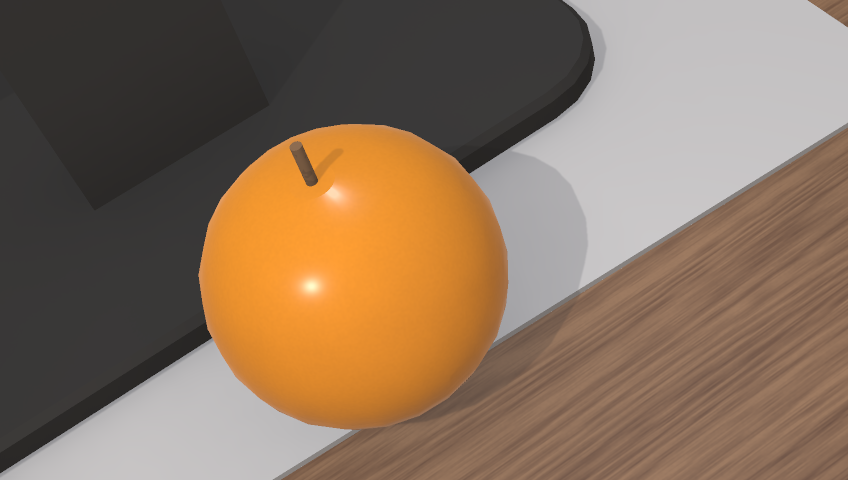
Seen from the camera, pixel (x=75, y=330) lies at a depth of 29.9 cm.
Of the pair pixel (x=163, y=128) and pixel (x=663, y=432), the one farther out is pixel (x=163, y=128).
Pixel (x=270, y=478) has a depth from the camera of 27.0 cm.
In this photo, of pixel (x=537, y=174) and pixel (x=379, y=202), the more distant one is pixel (x=537, y=174).
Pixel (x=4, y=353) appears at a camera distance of 30.0 cm.
